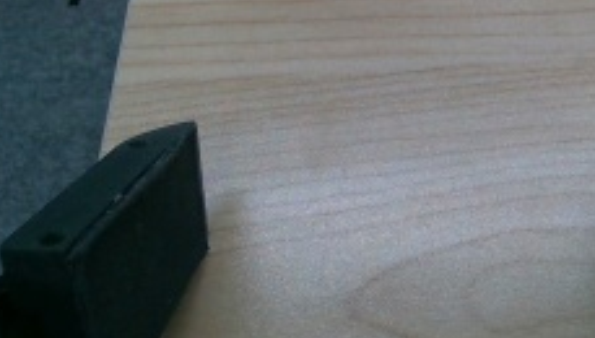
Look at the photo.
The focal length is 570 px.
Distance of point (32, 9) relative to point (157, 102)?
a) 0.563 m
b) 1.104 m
b
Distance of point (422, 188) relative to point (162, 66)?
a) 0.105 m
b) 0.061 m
b
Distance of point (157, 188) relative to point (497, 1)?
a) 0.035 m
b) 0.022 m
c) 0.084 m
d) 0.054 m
c
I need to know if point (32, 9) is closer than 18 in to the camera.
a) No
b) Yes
a
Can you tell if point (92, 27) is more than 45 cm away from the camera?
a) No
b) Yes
b
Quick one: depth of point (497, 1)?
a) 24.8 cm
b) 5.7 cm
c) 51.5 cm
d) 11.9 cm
d
